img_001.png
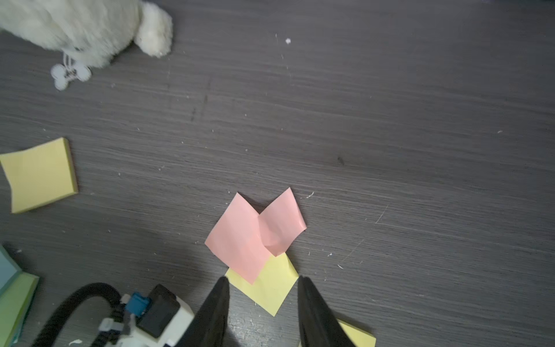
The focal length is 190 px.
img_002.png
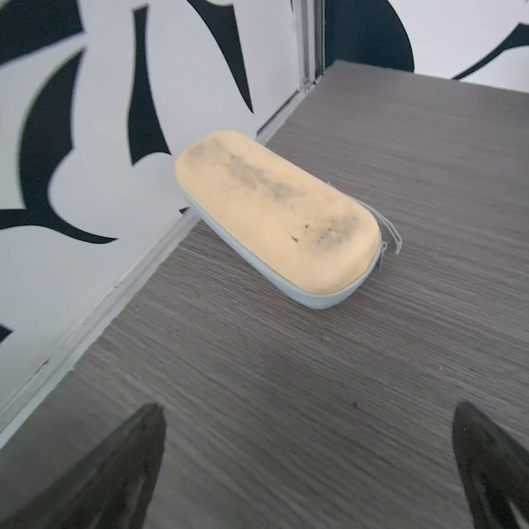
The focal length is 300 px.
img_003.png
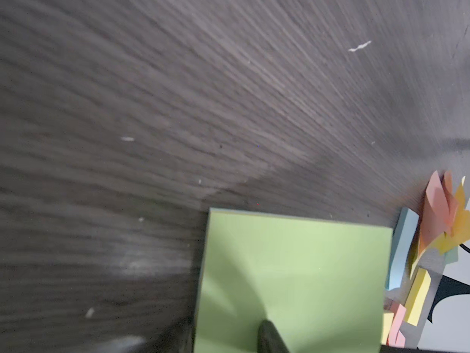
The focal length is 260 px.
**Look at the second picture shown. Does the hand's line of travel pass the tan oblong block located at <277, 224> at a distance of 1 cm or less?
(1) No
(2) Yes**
(1) No

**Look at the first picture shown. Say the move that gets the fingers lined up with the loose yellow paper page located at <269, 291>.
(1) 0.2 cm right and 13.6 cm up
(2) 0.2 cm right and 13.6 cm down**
(2) 0.2 cm right and 13.6 cm down

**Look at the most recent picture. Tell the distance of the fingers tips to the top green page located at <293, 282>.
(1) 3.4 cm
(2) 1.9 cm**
(1) 3.4 cm

